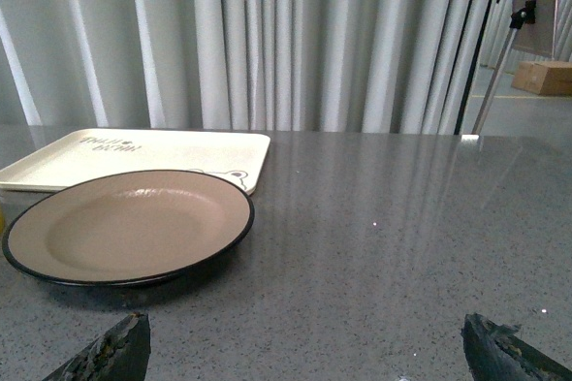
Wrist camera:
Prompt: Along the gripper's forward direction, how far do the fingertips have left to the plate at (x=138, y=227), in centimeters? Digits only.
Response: 28.2

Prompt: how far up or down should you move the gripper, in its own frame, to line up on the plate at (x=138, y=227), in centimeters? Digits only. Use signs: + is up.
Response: -12.5

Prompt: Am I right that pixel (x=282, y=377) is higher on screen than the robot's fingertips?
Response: No.

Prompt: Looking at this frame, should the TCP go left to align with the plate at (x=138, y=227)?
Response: Yes.

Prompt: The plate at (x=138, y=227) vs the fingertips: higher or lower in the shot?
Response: Higher.

